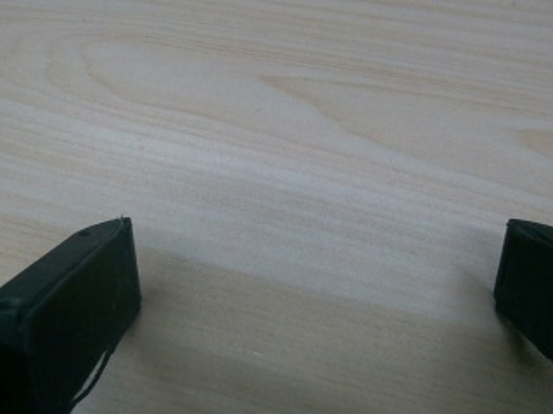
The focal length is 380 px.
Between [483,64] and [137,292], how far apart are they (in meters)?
0.139

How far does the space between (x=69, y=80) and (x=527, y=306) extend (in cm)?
15.4

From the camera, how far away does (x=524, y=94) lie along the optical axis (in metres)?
0.129

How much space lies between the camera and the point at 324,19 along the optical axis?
0.148 m

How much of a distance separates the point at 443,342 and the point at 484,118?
7.7cm

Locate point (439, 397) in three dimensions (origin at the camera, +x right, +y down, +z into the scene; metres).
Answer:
(0.038, 0.045, 0.087)

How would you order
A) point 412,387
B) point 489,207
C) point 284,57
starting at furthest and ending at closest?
point 284,57 → point 489,207 → point 412,387

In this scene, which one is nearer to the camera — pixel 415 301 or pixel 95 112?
pixel 415 301

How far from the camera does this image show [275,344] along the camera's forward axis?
93mm

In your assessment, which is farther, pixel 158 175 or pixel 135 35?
pixel 135 35

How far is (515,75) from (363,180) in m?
0.074

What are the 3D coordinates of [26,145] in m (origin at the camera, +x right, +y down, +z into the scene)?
(-0.081, -0.020, 0.122)

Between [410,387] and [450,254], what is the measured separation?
3.7 centimetres

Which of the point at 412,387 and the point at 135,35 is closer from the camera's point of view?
the point at 412,387

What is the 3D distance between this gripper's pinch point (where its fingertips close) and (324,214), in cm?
0.6

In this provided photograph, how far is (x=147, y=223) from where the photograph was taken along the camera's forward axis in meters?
0.109

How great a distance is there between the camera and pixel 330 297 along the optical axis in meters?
0.098

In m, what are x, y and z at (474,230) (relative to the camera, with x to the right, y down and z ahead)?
(0.056, 0.007, 0.106)

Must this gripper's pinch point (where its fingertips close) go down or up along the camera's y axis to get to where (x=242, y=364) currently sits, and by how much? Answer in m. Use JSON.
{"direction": "down", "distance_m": 0.032}

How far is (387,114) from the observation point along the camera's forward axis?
0.126m

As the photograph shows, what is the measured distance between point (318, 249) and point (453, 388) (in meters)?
0.046

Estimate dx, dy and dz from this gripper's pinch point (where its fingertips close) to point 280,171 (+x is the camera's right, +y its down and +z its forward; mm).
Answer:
(-9, -17, 4)

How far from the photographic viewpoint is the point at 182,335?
0.309ft

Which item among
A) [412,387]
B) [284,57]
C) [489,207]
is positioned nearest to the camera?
[412,387]

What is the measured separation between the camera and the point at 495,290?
9.6cm

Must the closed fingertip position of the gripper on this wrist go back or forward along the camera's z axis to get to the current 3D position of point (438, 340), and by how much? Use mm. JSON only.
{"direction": "back", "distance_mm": 20}

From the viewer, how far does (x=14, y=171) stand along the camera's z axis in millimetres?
118
